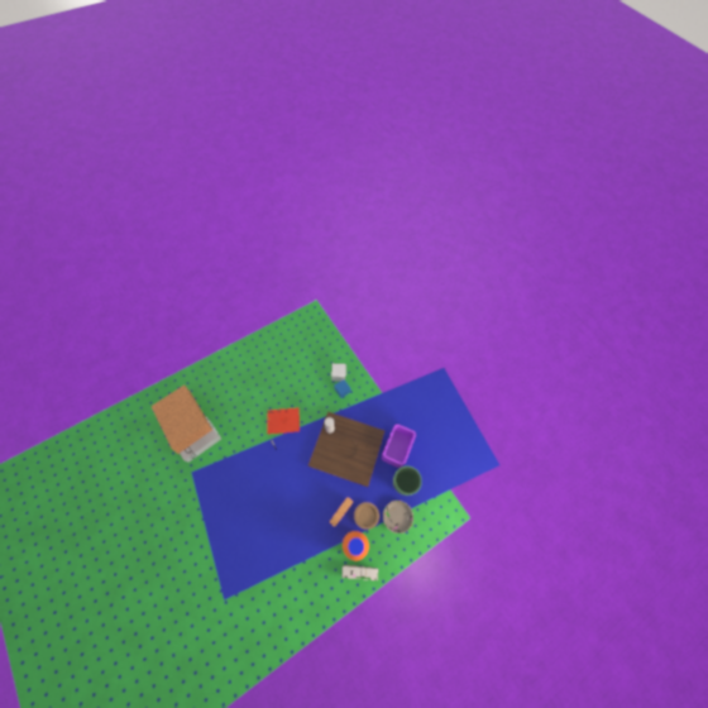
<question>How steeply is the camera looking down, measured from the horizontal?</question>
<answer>About 66 deg</answer>
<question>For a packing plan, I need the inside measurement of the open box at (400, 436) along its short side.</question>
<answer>About 4.6 centimeters</answer>
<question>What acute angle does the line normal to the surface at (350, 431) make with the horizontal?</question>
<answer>About 90 deg</answer>
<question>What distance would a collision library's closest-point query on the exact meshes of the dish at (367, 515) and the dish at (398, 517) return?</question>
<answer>About 0.9 centimeters</answer>
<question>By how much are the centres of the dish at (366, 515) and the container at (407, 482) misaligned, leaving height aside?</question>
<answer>About 11.4 centimeters</answer>
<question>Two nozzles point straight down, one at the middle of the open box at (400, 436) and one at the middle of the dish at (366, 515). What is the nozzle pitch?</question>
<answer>About 16.8 centimeters</answer>
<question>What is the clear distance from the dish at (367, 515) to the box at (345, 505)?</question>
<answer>About 1.4 centimeters</answer>
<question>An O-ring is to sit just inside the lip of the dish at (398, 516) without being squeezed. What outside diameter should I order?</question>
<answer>About 6.3 centimeters</answer>
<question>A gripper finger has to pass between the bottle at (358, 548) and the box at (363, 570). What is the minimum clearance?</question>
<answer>About 1.6 centimeters</answer>
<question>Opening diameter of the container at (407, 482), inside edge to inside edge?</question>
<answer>About 5.4 centimeters</answer>
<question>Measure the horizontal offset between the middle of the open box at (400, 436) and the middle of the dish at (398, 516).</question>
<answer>About 15.3 centimeters</answer>
